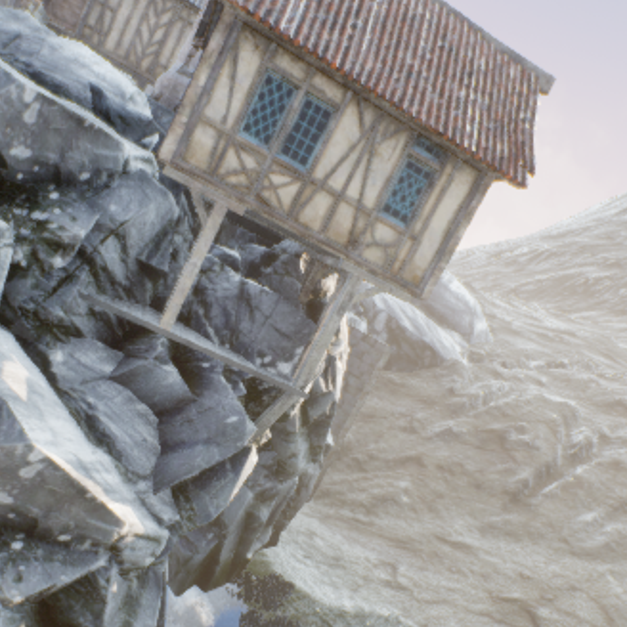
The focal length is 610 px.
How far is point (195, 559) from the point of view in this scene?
50.6ft

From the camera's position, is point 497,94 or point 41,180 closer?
point 41,180

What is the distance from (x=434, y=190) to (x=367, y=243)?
70.8 inches

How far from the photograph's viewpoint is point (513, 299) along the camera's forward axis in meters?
82.1

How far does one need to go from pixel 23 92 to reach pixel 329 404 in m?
11.4

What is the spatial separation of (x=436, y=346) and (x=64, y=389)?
32.6 meters

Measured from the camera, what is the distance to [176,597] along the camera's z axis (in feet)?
52.0

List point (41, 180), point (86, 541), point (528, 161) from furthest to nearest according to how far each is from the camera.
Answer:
point (528, 161)
point (41, 180)
point (86, 541)

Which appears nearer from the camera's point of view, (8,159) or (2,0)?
(8,159)

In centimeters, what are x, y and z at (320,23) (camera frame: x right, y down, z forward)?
(8, -554, 1251)

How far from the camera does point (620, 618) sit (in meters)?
22.2

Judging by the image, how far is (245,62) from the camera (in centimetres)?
1208

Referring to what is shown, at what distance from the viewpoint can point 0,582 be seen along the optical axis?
919cm

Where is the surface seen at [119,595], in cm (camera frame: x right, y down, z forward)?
(-389, 565, 1151)

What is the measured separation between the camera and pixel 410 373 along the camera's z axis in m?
40.2

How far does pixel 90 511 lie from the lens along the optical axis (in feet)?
33.0

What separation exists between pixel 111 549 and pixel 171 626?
16.7 feet

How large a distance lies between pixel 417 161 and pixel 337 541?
51.6ft

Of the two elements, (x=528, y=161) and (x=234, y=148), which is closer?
(x=234, y=148)

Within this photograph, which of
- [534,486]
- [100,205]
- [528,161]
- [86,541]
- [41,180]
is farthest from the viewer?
[534,486]

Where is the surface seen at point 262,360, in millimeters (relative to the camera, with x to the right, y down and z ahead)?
(-1208, 1136, 14128)

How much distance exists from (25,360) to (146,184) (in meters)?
4.75

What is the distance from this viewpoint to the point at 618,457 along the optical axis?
3436cm
